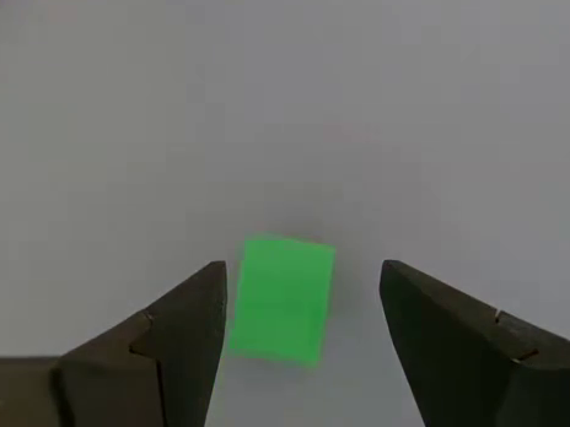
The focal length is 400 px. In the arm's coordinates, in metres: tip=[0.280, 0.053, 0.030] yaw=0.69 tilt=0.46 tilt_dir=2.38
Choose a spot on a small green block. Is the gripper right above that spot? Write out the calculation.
Small green block: pixel (283, 298)
Going straight down, the gripper lands at: (305, 276)
Error right in the image ≈ -0.006 m
Error up in the image ≈ -0.007 m
Image right, in the arm's axes = (cos(yaw), sin(yaw)) = (cos(0.69), sin(0.69)) = (0.771, 0.637)
Image up, in the arm's axes = (-sin(yaw), cos(yaw)) = (-0.637, 0.771)
Move = error right * image right + error up * image up = -0.006 * (0.771, 0.637) + (-0.007) * (-0.637, 0.771) = (0.000, -0.009) m
New position = tip + move = (0.280, 0.053) + (0.000, -0.009) = (0.280, 0.044) m
Length of the move = sqrt(0.000^2 + (-0.009)^2) = 0.009 m
Lined up (within 0.02 m)? 0.009 < 0.02, so yes
